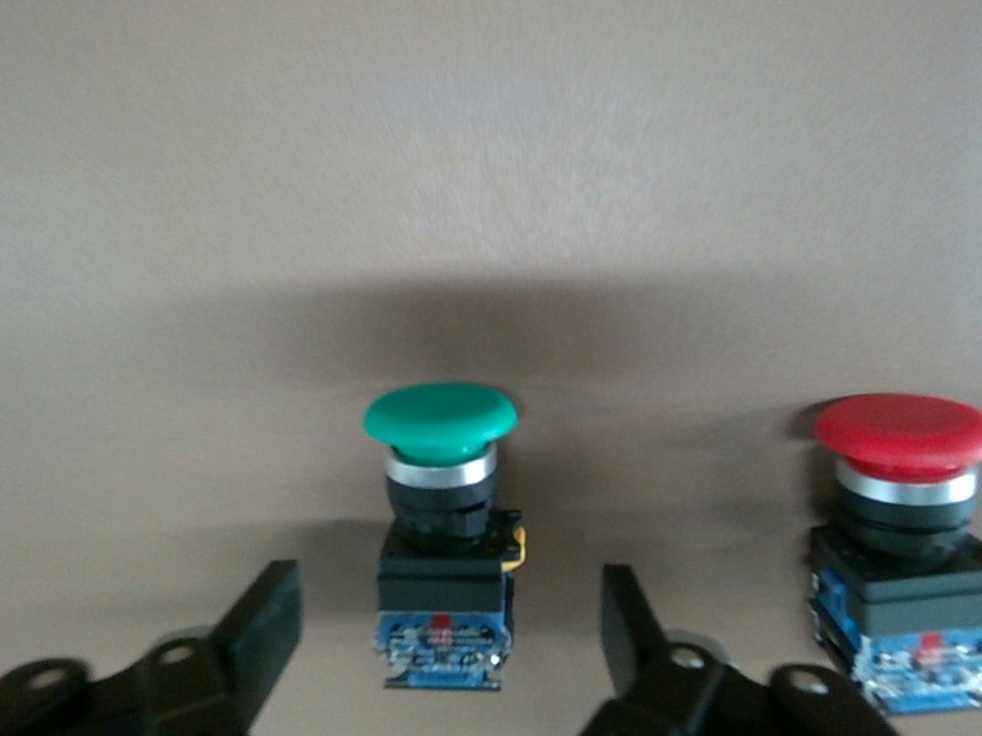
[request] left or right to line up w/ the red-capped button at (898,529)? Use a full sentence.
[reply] Relative to my fingers, the red-capped button at (898,529) is on my right.
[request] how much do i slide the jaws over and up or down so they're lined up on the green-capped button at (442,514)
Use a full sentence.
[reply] Lining up the fingers on the green-capped button at (442,514) means moving them 0.3 centimeters left and 2.3 centimeters up.
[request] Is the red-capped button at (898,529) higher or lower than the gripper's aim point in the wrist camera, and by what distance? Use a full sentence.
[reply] According to the wrist camera, the red-capped button at (898,529) sits relative to the claw's center line at 2.2 centimeters up.
